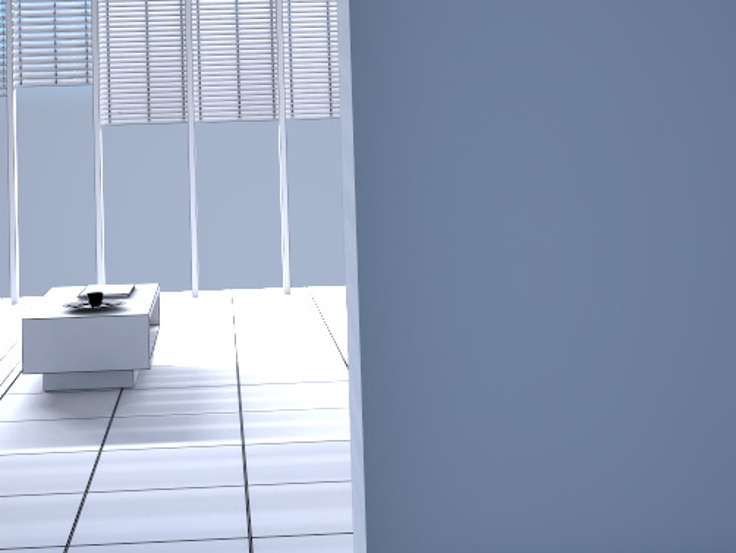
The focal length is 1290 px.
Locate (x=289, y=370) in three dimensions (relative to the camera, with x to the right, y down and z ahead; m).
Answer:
(-0.43, 0.50, 7.24)

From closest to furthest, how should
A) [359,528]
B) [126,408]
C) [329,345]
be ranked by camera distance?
[359,528]
[126,408]
[329,345]

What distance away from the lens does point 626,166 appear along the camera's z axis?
396 centimetres

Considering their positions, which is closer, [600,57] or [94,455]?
[600,57]

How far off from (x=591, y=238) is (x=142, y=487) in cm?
210

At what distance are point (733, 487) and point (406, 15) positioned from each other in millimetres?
1713

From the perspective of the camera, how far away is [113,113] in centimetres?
992

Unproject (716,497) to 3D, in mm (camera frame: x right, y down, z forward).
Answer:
(1031, 641, 4109)

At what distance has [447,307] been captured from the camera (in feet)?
12.9

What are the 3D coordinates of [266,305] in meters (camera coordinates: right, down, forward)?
(-0.74, 0.21, 9.57)

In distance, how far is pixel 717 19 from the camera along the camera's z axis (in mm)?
3933

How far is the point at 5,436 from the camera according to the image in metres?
5.89

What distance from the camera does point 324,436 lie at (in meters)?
5.81

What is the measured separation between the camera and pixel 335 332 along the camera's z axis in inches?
331

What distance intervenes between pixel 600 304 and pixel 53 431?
9.66 ft

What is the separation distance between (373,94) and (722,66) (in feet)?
3.51

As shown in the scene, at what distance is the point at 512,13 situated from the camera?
386 centimetres

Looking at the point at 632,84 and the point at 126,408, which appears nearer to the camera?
the point at 632,84

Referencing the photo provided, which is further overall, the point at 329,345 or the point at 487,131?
the point at 329,345

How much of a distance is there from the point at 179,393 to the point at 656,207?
336 cm

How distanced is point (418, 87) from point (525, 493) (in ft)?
4.07

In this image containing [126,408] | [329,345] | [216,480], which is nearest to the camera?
[216,480]

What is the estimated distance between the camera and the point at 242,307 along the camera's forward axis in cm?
952
